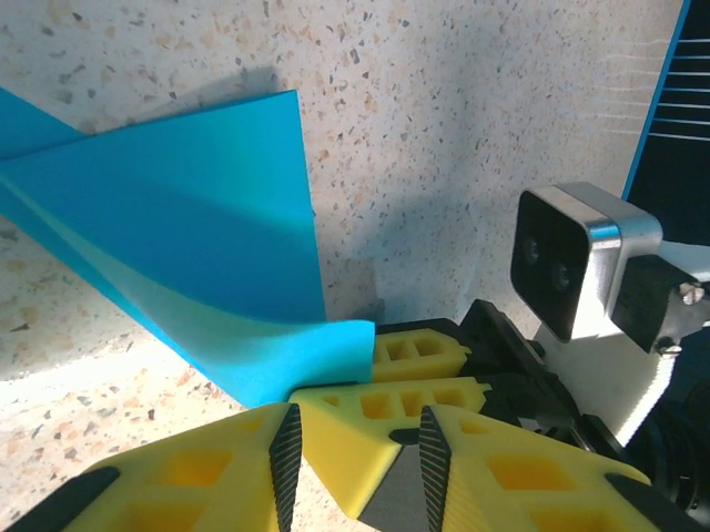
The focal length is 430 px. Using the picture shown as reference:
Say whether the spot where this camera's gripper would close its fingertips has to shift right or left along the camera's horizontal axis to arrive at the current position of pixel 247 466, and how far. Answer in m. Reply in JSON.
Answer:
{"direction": "left", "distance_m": 0.017}

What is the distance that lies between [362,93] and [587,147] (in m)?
0.286

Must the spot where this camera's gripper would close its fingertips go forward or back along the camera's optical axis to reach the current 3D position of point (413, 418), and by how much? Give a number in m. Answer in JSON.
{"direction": "forward", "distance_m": 0.037}

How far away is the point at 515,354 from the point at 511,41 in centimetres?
15.2

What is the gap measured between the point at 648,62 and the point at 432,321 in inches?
16.67

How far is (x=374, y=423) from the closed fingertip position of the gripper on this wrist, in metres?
0.036

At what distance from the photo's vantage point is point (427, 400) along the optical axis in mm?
139

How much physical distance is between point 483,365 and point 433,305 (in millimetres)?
77

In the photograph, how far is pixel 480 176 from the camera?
228 millimetres

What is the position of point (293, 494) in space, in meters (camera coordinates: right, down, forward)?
(-0.012, 0.047, 0.087)

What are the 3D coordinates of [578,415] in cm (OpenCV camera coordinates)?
(7.9, 5.3, 15.1)

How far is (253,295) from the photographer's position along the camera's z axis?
13.4 centimetres

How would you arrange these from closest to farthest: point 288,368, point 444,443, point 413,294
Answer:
point 444,443
point 288,368
point 413,294

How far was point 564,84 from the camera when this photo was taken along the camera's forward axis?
27.6 centimetres

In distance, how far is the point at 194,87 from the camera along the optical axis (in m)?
0.104

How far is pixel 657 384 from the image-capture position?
131mm

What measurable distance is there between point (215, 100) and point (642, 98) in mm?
500

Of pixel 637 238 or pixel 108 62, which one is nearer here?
pixel 108 62

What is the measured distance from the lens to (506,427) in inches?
3.00

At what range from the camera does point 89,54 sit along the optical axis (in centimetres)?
8.6

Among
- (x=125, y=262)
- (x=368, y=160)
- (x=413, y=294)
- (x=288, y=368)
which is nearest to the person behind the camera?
(x=125, y=262)

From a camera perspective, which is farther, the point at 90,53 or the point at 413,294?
the point at 413,294

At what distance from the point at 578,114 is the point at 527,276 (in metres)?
0.224

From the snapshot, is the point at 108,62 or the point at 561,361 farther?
the point at 561,361

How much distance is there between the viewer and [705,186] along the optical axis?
52.9 cm

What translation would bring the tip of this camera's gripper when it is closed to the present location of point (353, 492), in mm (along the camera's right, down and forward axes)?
(-2, 34, 36)

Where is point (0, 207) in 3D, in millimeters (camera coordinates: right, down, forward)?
(-68, -11, 82)
